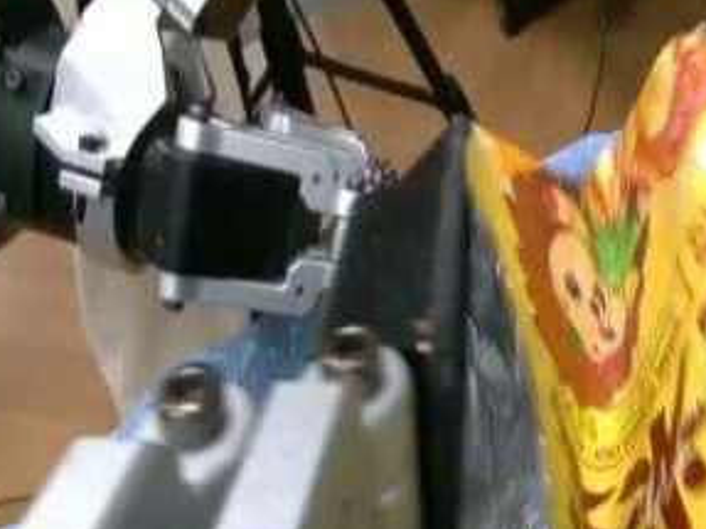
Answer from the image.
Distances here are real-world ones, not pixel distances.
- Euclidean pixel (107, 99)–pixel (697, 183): 18.5 centimeters
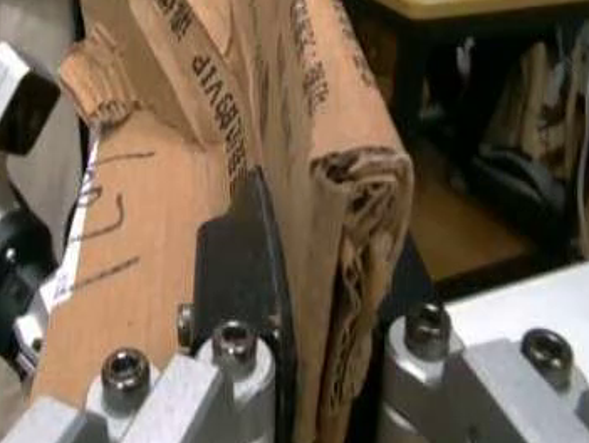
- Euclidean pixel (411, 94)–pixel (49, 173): 86.3 centimeters
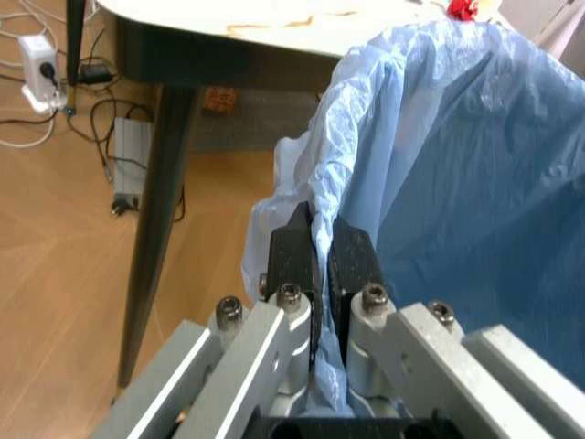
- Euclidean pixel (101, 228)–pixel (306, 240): 97.1 centimeters
